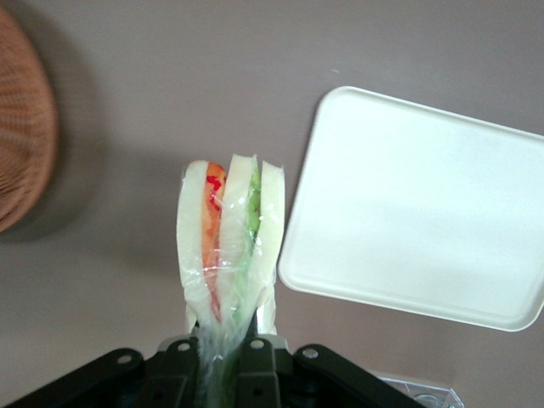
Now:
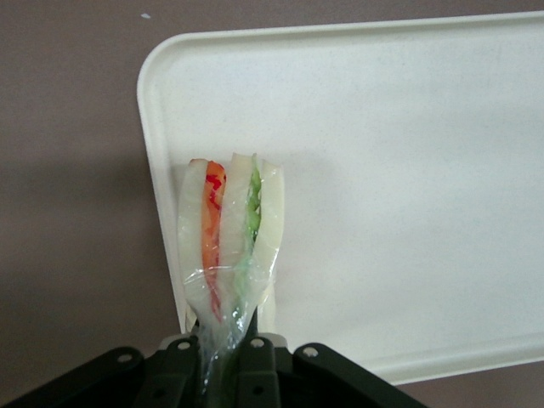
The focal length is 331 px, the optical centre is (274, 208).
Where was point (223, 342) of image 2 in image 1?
moved
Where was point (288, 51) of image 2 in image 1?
[393, 108]
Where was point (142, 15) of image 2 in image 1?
[333, 70]
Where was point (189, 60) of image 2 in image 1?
[345, 97]
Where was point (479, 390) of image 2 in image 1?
[429, 333]
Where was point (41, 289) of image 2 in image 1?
hidden
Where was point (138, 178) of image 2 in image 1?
[296, 145]
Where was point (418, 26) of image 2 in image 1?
[460, 117]
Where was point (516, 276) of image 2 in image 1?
[471, 269]
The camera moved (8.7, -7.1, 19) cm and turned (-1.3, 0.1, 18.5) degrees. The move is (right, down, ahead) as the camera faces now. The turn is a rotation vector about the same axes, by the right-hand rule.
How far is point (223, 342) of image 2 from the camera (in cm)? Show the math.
Match in image 1: it moved, so can't triangulate
Depth by eye ~ 11.8 cm
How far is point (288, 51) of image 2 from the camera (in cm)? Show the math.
Match in image 1: (393, 108)
Lens distortion: small
Without the rotation = (393, 108) rotated by (1.3, -0.1, -18.5) degrees = (354, 67)
Parallax in x = 354 - 288 = 66 px
Pixels from centre = 354 - 274 = 80 px
Depth = (focal length * move right - pixels from centre * move ahead) / parallax = (331 * 8.7 - 80 * 19) / 66 = (2879.7 - 1520) / 66 = 1359.7 / 66 = 20.6 cm
